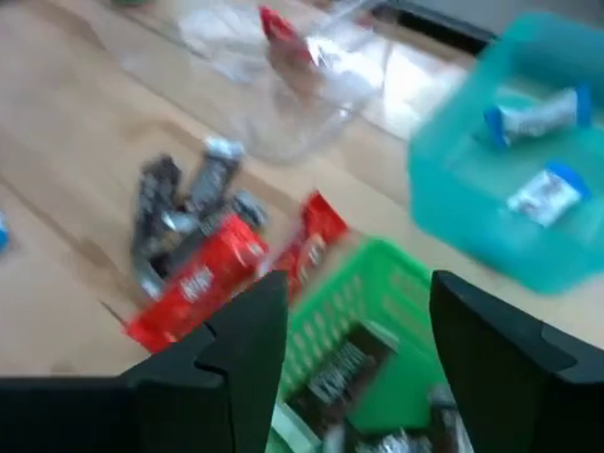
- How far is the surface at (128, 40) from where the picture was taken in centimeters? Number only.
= 41.8
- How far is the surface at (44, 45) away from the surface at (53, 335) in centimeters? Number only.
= 31.9
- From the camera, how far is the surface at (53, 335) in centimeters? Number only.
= 25.3
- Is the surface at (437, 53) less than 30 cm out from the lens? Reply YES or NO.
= NO
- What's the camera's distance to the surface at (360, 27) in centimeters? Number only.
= 40.7
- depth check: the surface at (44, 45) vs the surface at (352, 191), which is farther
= surface at (44, 45)
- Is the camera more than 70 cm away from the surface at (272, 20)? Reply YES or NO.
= NO
